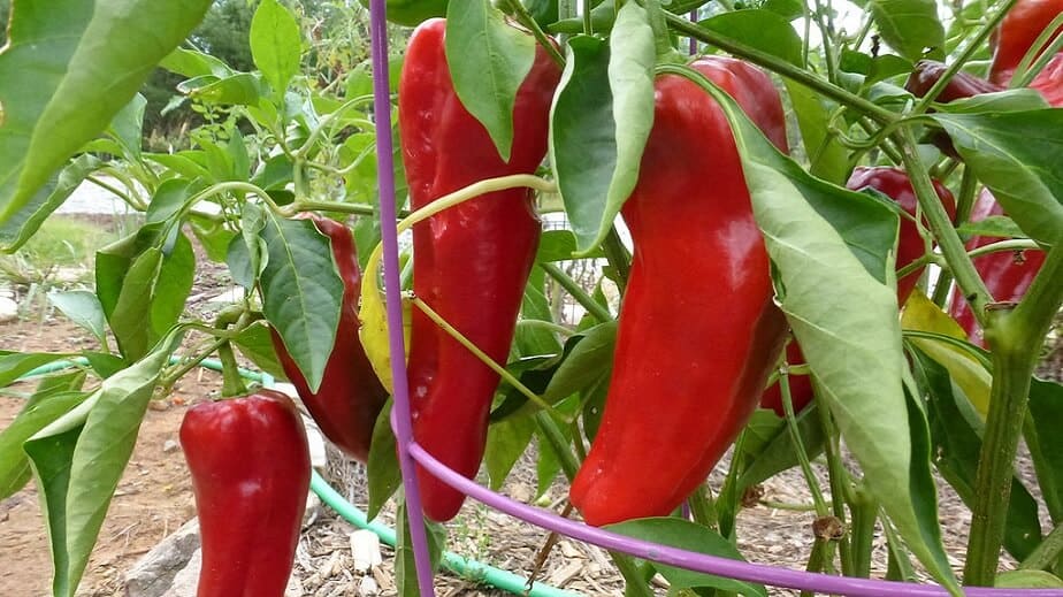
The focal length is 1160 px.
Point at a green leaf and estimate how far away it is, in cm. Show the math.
Pixel: (965, 453)
Edge pixels: (912, 352), (1030, 550)
Span in pixels = sqrt((1030 - 912)^2 + (550 - 352)^2) = 230 px
Real span: about 8.9 cm
Depth = focal length * real span / span in pixels = 1160 * 8.9 / 230 = 44.9 cm
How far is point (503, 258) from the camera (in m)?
0.418
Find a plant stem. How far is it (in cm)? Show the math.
Pixel: (782, 69)
Edge pixels: (665, 16), (895, 120)
Span in pixels = sqrt((895 - 665)^2 + (120 - 16)^2) = 252 px
Real span: about 8.1 cm
Depth = focal length * real span / span in pixels = 1160 * 8.1 / 252 = 37.3 cm
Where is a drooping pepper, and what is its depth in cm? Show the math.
Pixel: (464, 251)
Edge pixels: (443, 20), (450, 517)
Span in pixels = sqrt((450 - 443)^2 + (517 - 20)^2) = 497 px
Real span: about 18.1 cm
Depth = focal length * real span / span in pixels = 1160 * 18.1 / 497 = 42.2 cm
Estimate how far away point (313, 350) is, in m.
0.430
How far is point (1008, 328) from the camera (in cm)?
33.1
